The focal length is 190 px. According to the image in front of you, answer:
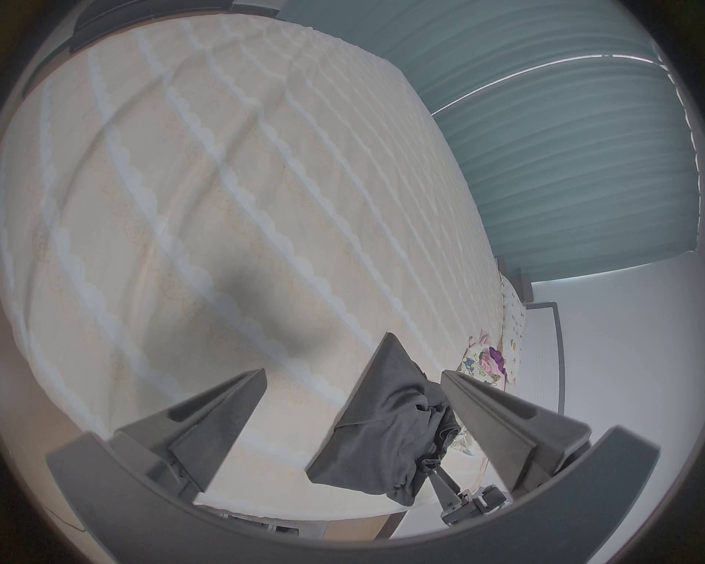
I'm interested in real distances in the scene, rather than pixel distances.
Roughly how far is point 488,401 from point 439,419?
13.06 inches

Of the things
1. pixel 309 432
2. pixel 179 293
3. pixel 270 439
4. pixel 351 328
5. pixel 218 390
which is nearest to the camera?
pixel 218 390

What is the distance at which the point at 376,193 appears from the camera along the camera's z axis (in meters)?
0.285

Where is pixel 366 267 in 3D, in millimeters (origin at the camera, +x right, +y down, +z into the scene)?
(19, -19, 245)

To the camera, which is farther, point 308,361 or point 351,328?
point 351,328

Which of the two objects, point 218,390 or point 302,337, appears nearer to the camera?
point 218,390

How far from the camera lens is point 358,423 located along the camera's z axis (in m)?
0.175

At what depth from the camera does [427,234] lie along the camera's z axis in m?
0.390

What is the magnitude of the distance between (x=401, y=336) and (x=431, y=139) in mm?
766

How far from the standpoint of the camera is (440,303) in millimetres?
393

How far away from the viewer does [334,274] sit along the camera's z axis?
21.0cm

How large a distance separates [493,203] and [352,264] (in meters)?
1.591

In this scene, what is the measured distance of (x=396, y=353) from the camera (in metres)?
0.241

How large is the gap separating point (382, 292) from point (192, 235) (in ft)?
0.731

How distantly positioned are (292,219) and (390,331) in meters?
0.194

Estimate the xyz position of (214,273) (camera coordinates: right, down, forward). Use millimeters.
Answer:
(-106, -7, 130)

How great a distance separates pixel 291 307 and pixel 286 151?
17.4cm

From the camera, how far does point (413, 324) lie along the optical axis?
305mm

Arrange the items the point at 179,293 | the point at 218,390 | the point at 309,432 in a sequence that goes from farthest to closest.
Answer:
the point at 309,432
the point at 179,293
the point at 218,390

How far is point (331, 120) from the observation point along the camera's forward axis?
0.241m

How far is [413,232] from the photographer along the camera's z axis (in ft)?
1.135

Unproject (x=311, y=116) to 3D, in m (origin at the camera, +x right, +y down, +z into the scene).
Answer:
(-0.056, -0.235, 0.215)

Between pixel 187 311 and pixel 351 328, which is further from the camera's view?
pixel 351 328
